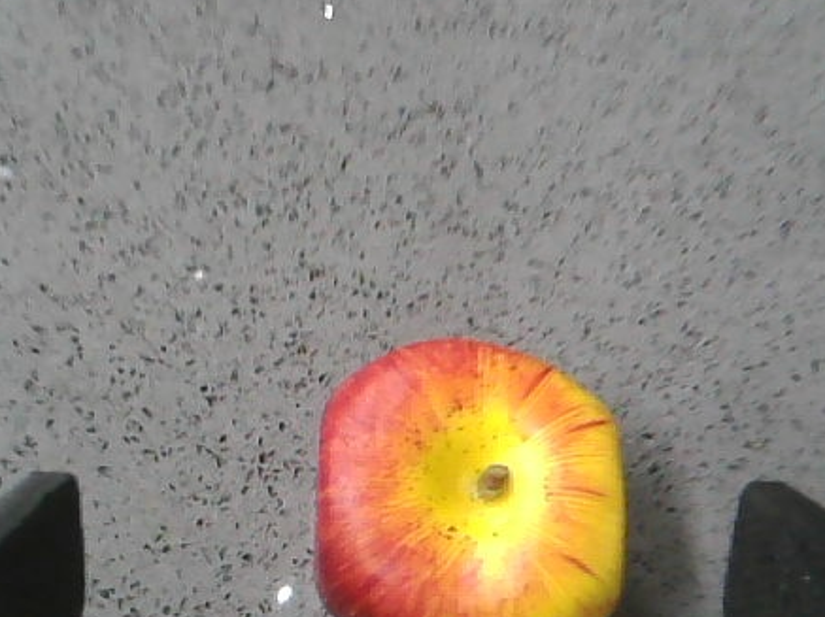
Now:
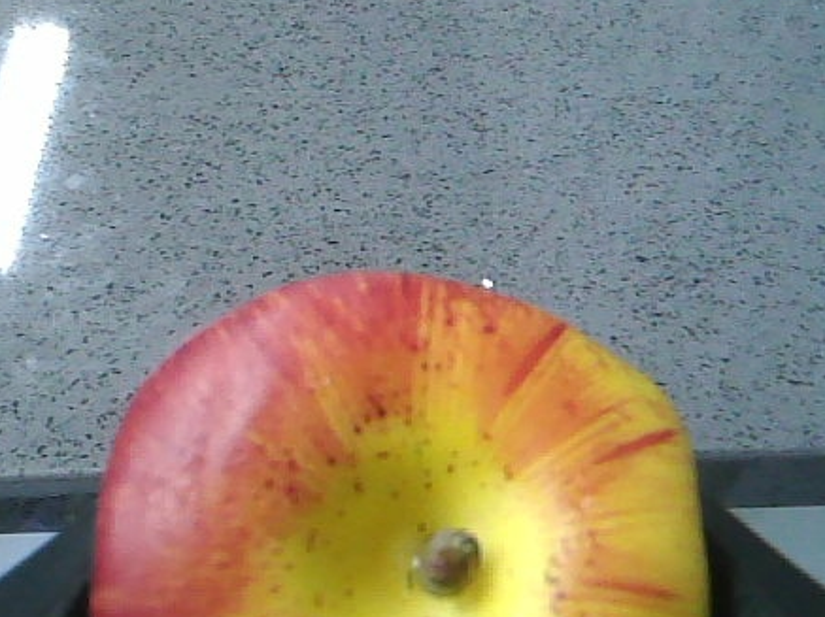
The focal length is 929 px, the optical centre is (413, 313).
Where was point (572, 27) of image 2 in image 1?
[751, 373]
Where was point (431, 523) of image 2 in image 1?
moved
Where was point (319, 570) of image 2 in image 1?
moved
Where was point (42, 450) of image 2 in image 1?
out of view
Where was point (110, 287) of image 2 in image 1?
out of view
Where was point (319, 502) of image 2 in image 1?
moved
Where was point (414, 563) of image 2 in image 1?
moved
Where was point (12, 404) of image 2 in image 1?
out of view
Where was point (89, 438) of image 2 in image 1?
out of view
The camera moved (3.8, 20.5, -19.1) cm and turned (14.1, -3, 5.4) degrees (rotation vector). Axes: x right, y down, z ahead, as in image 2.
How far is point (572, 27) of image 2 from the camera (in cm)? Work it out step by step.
In image 1: (751, 373)
Lens distortion: small
Without the rotation = (751, 373) rotated by (-14.1, 3, -5.4) degrees = (839, 577)
Shift in y = 577 − 27 = 550 px
Pixels from centre = 577 − 313 = 264 px
Depth = (focal length × move down − pixels from centre × move ahead) ÷ shift = (929 × 20.5 − 264 × (-19.1)) ÷ 550 = (19044.5 − (-5042.4)) ÷ 550 = 24086.9 ÷ 550 = 43.8 cm
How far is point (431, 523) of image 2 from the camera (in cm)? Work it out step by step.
In image 1: it moved, so can't triangulate
Depth by eye ≈ 9.3 cm
